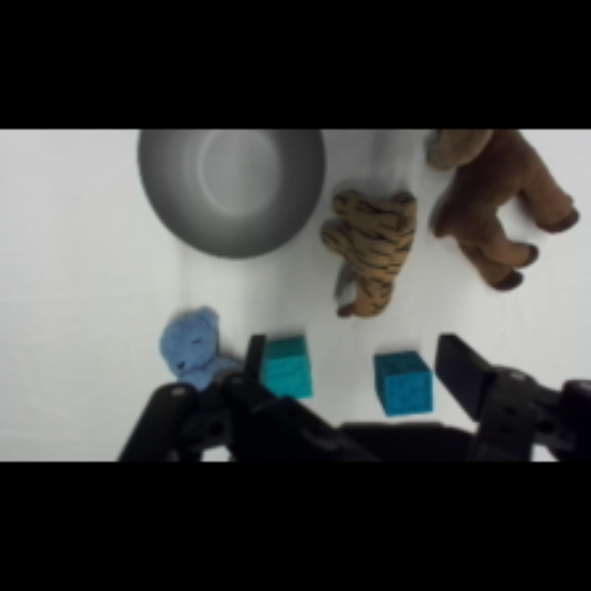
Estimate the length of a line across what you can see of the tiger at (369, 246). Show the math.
True size: about 12.0 cm
Opposite edges: (369, 201), (369, 317)
Size in the image = 317 - 201 = 116 px
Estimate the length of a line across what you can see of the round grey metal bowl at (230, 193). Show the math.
True size: about 16.7 cm
Opposite edges: (149, 193), (320, 193)
Size in the image = 320 - 149 = 171 px
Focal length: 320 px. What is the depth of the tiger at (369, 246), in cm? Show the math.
Distance = focal length * true size / size in the image = 320 * 12.0 / 116 = 33.1 cm
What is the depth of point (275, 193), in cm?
36.1
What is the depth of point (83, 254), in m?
0.385
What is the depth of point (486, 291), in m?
0.393
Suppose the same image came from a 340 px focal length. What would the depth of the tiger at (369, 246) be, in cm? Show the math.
Distance = focal length * true size / size in the image = 340 * 12.0 / 116 = 35.2 cm
